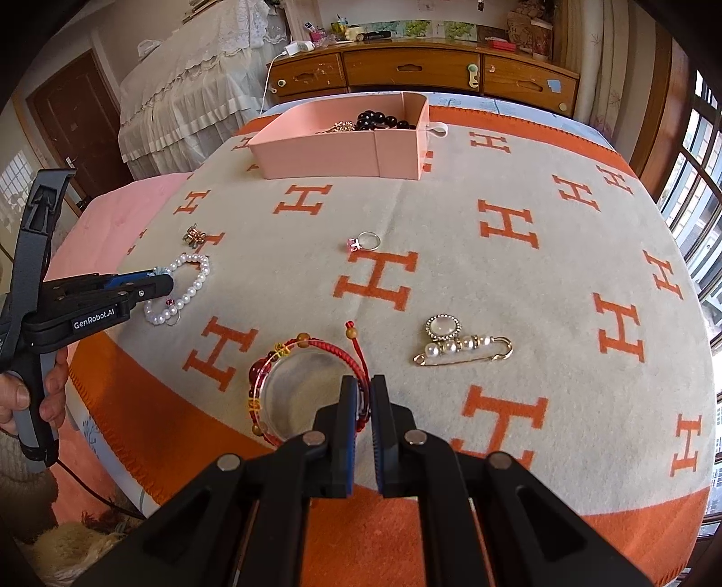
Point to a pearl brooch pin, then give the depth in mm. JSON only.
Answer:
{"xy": [460, 343], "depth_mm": 134}

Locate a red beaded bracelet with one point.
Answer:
(279, 352)

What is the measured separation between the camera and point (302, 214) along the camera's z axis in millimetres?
217

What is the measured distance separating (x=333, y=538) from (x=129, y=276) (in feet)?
0.798

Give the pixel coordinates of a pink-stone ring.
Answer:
(366, 242)

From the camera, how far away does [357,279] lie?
0.173 meters

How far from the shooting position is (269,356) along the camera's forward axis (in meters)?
0.134

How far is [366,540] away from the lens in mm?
96

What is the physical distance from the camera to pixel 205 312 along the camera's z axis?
182mm

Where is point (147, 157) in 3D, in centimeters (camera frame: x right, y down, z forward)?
(-146.7, -105.1, 123.9)

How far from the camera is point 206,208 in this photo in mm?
259

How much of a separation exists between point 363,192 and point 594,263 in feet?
0.646

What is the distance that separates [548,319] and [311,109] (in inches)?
13.88

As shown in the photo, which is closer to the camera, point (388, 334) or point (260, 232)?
point (388, 334)

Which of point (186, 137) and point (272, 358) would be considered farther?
point (186, 137)

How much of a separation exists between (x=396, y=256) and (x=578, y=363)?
0.438ft

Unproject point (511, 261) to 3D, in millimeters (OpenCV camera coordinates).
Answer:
(100, -33, 162)

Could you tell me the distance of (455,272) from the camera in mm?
164

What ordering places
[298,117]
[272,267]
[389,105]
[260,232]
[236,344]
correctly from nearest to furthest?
[236,344] < [272,267] < [260,232] < [389,105] < [298,117]

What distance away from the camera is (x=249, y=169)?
288 millimetres
